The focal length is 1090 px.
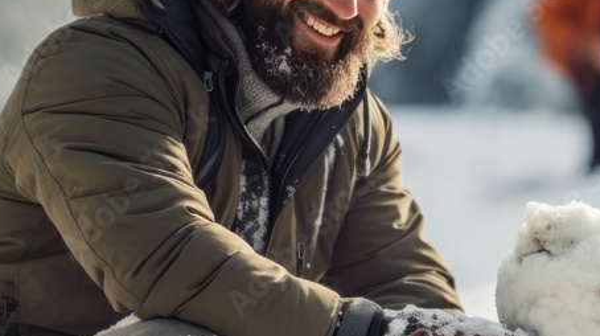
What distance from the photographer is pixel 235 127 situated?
2780mm

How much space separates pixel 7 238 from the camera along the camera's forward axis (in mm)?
2696

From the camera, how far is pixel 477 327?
2395mm

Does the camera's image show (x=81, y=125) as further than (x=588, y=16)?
No

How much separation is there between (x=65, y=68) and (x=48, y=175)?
251 millimetres

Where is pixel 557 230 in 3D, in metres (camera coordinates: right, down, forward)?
(0.61, 0.15, 2.54)

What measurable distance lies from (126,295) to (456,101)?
19409 mm

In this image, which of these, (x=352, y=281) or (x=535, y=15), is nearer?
(x=352, y=281)

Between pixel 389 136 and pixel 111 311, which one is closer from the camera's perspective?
pixel 111 311

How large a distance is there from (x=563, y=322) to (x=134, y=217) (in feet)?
3.24

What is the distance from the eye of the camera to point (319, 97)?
2.91 meters

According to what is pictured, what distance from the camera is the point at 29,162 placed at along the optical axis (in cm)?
254

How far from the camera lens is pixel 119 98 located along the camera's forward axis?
248 cm

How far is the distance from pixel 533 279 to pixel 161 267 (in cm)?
86

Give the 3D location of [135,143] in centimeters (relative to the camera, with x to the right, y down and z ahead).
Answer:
(-35, -5, 242)

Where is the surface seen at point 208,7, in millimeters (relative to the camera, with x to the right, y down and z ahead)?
(-232, -411, 2831)

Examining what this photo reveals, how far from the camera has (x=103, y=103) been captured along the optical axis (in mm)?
2460

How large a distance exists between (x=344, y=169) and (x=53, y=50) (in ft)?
2.95

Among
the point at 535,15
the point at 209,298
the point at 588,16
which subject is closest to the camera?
the point at 209,298

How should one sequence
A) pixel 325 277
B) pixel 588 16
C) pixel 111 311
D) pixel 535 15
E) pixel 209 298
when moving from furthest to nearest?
1. pixel 535 15
2. pixel 588 16
3. pixel 325 277
4. pixel 111 311
5. pixel 209 298

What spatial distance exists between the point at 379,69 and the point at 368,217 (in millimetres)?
21270

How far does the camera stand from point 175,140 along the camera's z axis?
2503 mm

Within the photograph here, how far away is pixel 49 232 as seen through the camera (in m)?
2.68
